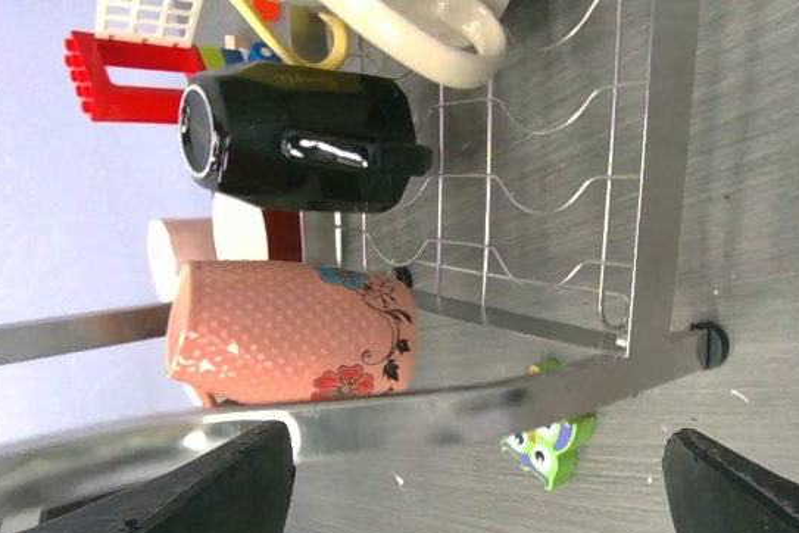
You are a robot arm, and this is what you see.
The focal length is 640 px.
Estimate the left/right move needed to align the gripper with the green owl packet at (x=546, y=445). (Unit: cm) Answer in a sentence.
Laterally, the green owl packet at (x=546, y=445) lies away from the gripper tips by 3.8 cm to the right.
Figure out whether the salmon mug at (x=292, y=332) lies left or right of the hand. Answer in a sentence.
The side of the gripper that the salmon mug at (x=292, y=332) is on is the left.
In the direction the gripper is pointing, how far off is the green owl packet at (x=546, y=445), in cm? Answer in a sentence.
Along the gripper's pointing direction, the green owl packet at (x=546, y=445) lies ahead of the fingertips by 12.6 cm.
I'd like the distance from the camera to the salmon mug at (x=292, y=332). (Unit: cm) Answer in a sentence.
Looking through the camera, the salmon mug at (x=292, y=332) is about 28.8 cm away.
